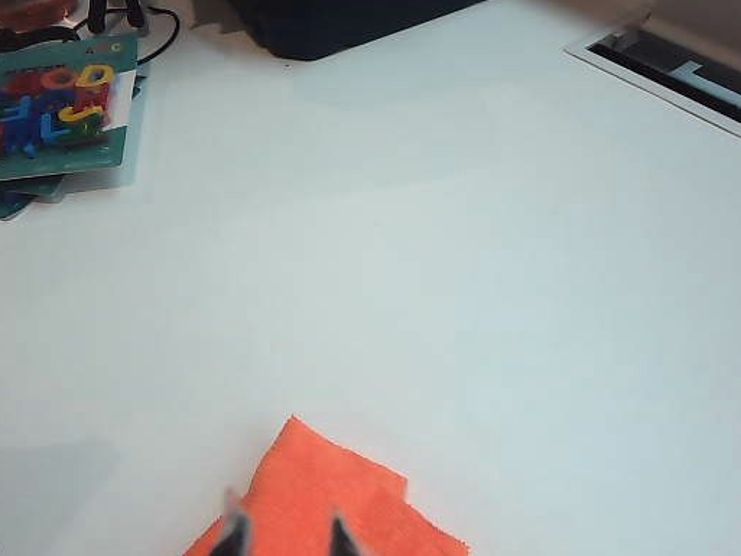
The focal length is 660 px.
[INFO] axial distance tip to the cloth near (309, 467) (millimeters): 155
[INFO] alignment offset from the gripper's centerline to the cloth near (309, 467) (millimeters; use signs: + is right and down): -12, 161
